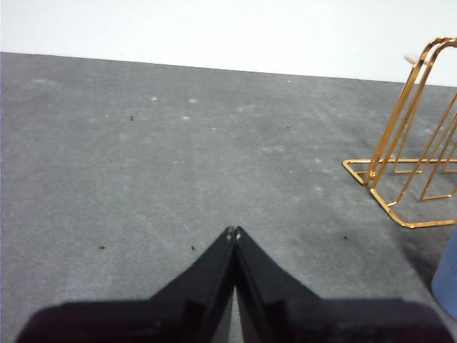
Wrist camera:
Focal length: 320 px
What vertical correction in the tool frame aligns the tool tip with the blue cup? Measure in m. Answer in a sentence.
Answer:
In the eye-in-hand camera, the up/down gap between the gripper's aim and the blue cup is 0.097 m down.
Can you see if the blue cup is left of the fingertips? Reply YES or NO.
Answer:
NO
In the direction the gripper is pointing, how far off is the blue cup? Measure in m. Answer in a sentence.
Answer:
Projected onto the approach axis, the distance from the fingertips to the blue cup comes to 0.096 m.
